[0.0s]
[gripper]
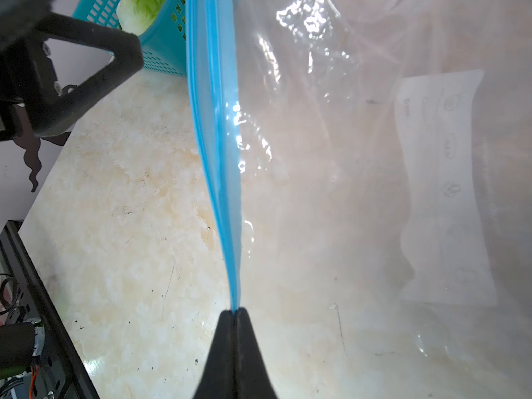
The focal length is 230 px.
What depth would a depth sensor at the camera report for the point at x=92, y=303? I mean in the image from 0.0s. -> About 297 mm from the camera.
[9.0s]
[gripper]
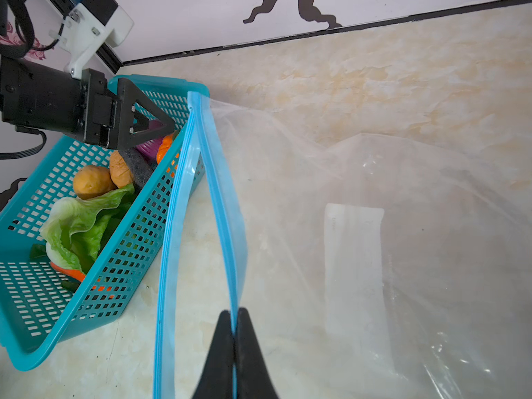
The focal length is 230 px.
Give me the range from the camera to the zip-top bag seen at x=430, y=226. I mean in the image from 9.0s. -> About 262 mm.
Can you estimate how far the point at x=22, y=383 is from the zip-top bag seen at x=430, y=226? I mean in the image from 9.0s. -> I'd say 566 mm.
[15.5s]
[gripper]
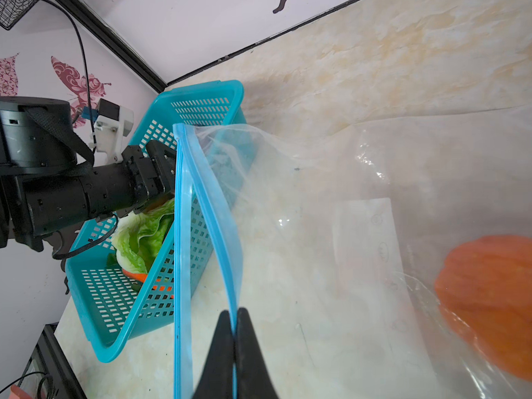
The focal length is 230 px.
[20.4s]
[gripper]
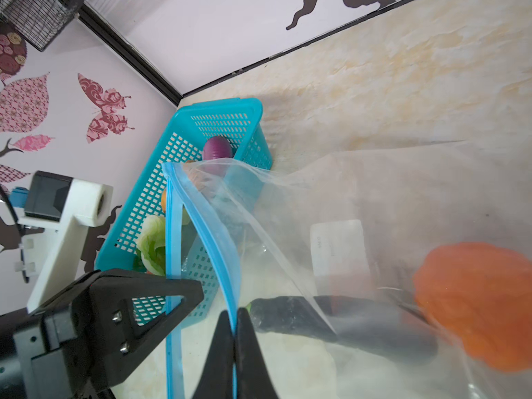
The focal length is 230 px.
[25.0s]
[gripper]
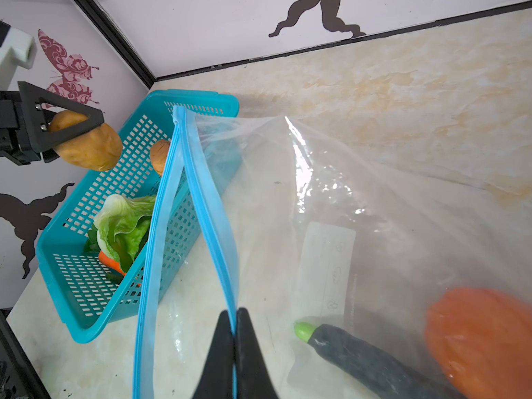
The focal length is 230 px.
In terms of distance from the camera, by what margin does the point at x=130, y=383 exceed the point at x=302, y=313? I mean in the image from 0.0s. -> That's about 38 mm.
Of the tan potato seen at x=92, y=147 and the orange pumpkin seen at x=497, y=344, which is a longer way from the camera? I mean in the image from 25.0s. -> The tan potato lies farther out.
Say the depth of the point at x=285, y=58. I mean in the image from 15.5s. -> I'd estimate 434 mm.
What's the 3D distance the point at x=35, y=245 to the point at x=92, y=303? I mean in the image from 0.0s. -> Around 222 mm.
